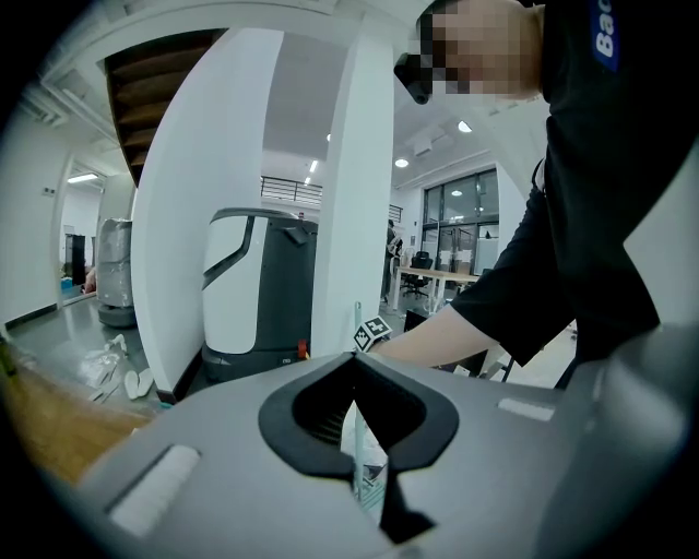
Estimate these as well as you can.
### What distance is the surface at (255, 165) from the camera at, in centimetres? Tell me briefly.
Depth: 228 cm.

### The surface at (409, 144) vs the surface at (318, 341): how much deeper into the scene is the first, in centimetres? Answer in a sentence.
My estimate is 409 cm.

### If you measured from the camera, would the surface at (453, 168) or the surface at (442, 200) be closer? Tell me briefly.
The surface at (453, 168).

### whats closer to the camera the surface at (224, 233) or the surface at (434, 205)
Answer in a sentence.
That's the surface at (224, 233).

